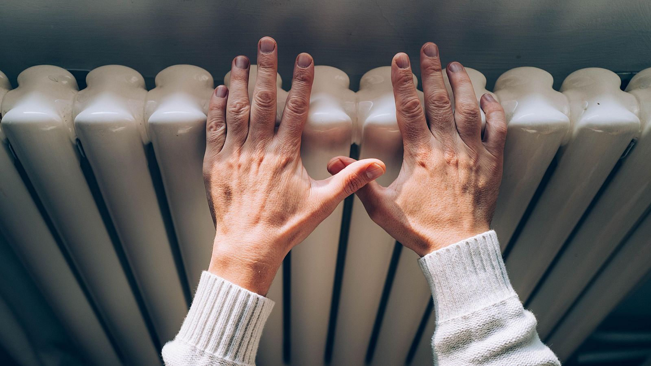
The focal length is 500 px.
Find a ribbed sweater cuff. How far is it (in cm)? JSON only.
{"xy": [226, 320], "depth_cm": 43.4}
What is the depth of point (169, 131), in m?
0.450
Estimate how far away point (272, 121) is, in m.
0.457
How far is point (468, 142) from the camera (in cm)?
46.7
